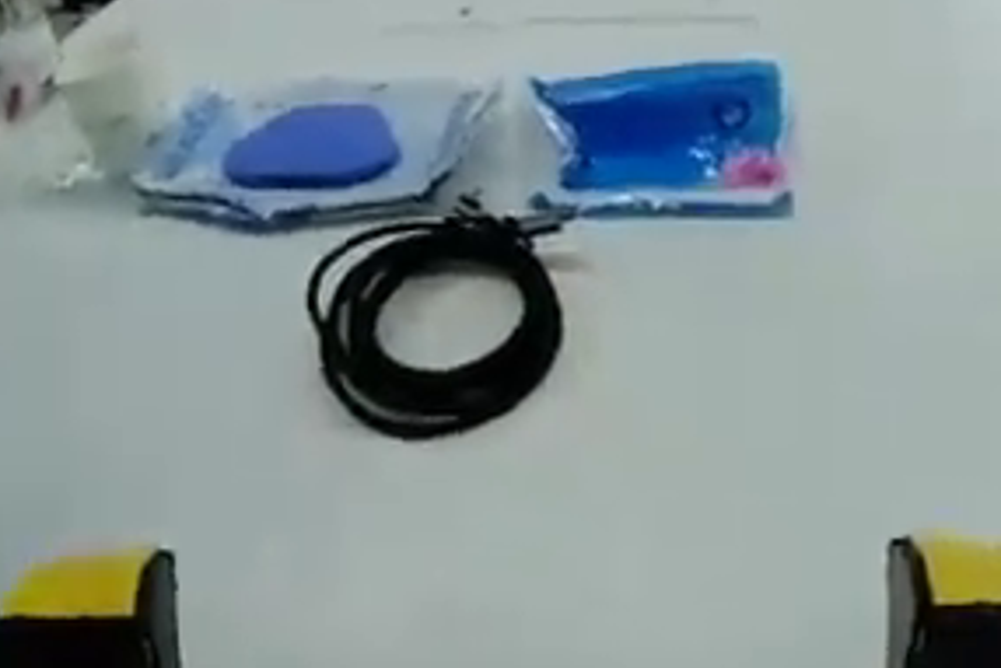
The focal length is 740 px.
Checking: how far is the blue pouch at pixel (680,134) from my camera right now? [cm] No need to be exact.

Roughly 37 centimetres.

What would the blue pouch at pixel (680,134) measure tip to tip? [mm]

It's about 120 millimetres long.

